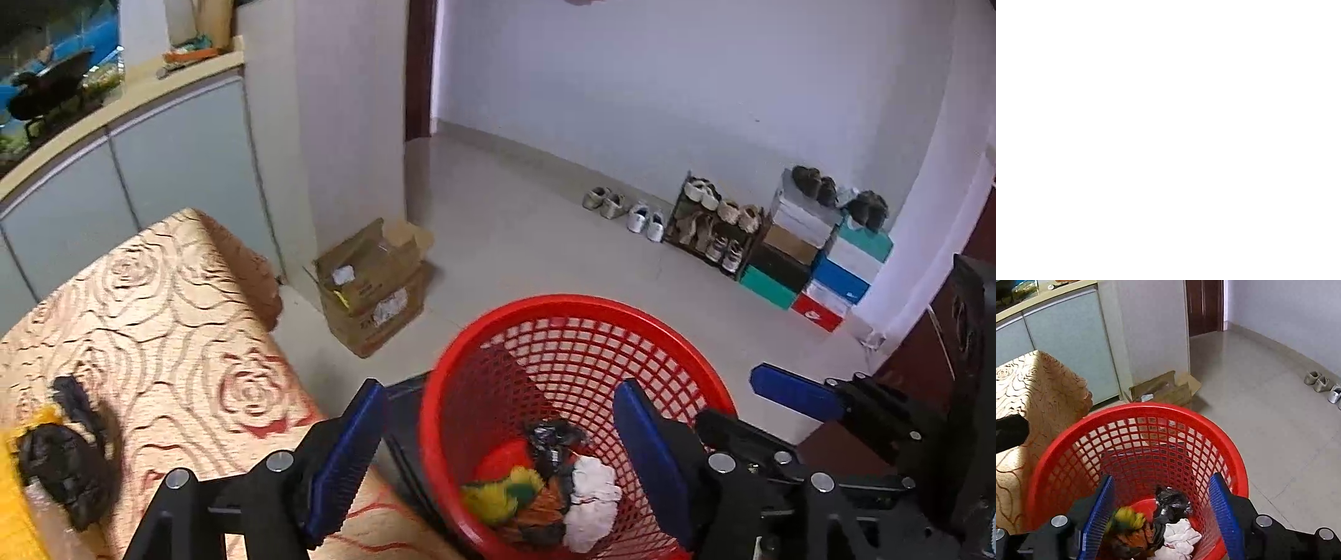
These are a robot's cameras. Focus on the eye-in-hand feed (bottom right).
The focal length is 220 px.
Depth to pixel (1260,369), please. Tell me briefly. 156.6 centimeters or so.
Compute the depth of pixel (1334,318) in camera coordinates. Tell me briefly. Estimated at 113.7 centimeters.
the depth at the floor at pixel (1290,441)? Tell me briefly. Depth: 104.0 centimeters.
